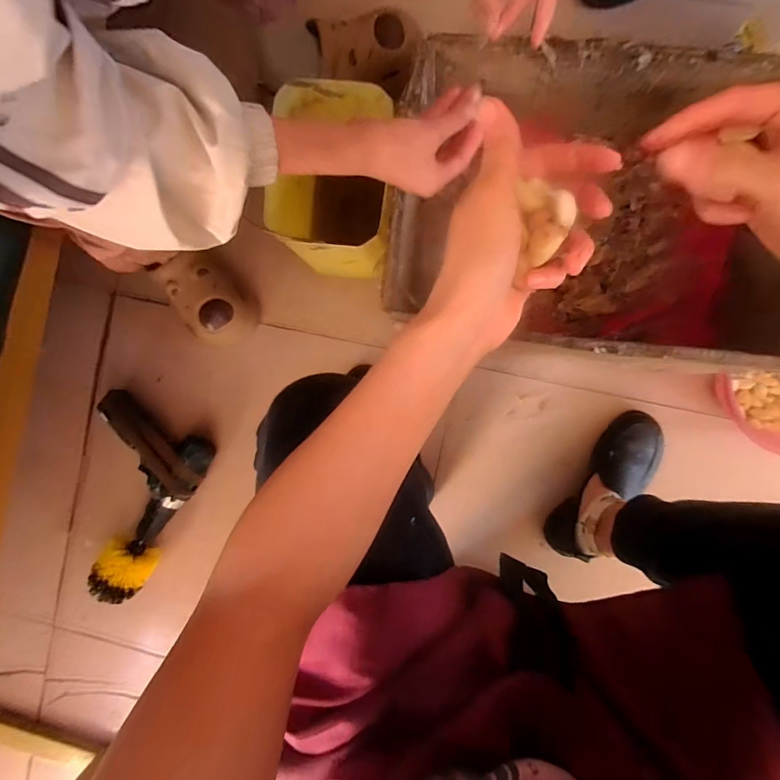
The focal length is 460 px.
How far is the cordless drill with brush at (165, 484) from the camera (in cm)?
75.5
